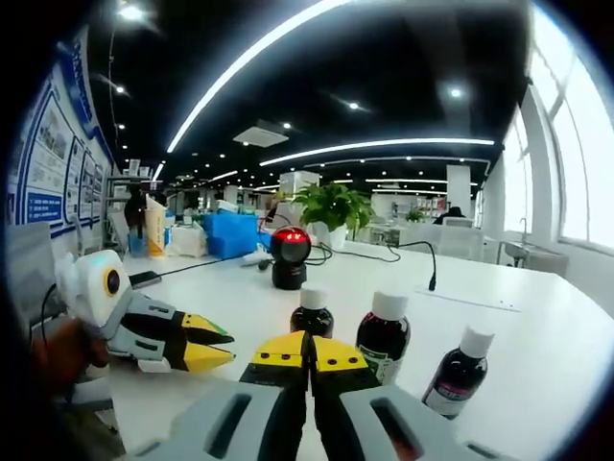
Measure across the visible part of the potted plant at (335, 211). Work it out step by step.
Real span: about 27.2 cm
Opposite edges: (309, 185), (352, 228)
Span in the image = sqrt((352 - 309)^2 + (228 - 185)^2) = 61 px
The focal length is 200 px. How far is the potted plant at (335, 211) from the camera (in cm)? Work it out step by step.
Depth = focal length * real span / span in the image = 200 * 27.2 / 61 = 89.2 cm
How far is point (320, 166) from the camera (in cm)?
533.9
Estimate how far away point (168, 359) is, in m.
0.12
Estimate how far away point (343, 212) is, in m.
0.86
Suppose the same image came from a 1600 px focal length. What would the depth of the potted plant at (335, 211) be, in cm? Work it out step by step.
Depth = focal length * real span / span in the image = 1600 * 27.2 / 61 = 713.4 cm
